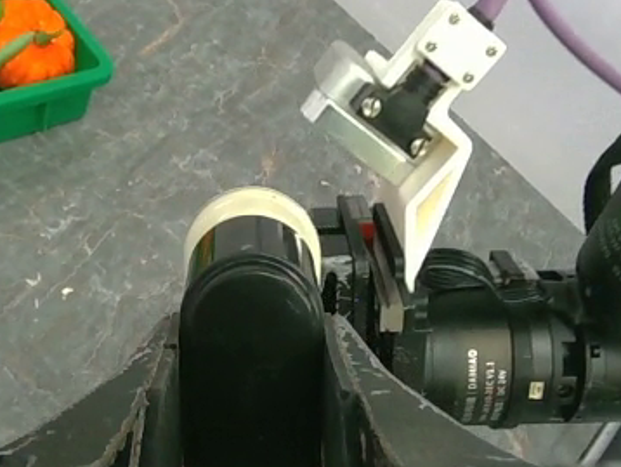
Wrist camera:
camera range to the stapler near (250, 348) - 5.0 in.
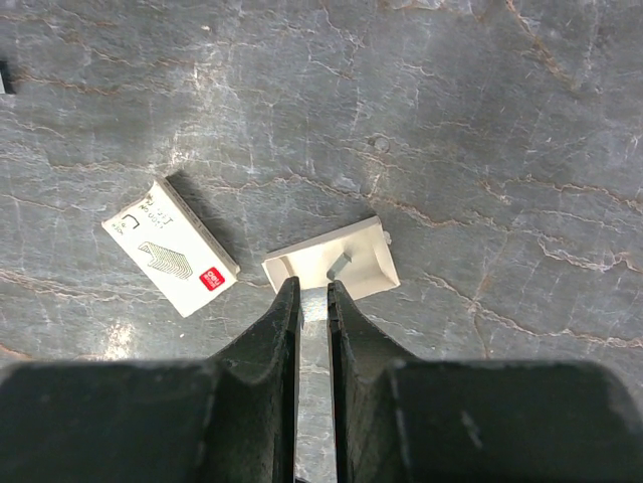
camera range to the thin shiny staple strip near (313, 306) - 7.2 in.
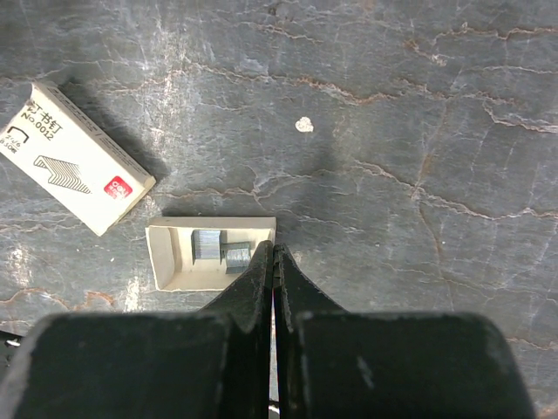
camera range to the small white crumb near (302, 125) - 5.4 in.
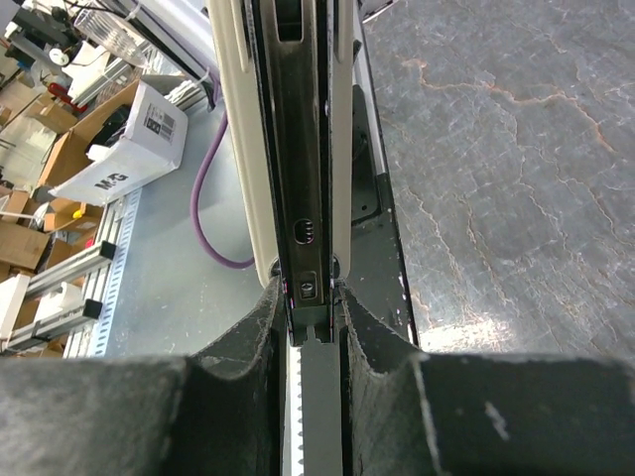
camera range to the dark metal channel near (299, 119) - 3.7 in.
